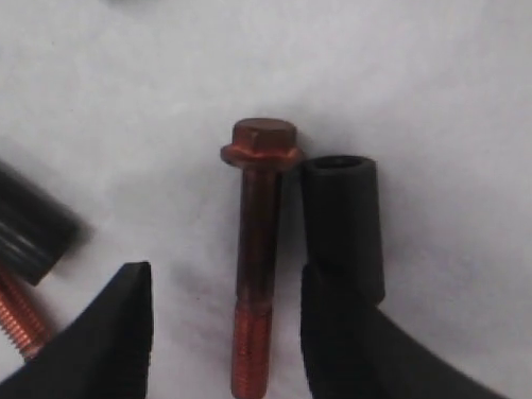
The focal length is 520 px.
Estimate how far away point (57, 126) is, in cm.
13.5
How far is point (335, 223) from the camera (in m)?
0.122
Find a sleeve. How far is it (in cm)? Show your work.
Pixel: (342, 213)
Edges: (306, 234), (380, 229)
Size in pixels = sqrt((380 - 306)^2 + (234 - 229)^2) = 74 px
Actual size: about 1.8 cm
Depth = focal length * actual size / size in pixels = 520 * 1.8 / 74 = 12.6 cm
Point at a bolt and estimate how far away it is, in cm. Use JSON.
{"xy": [257, 257], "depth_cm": 12.6}
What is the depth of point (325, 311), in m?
0.098
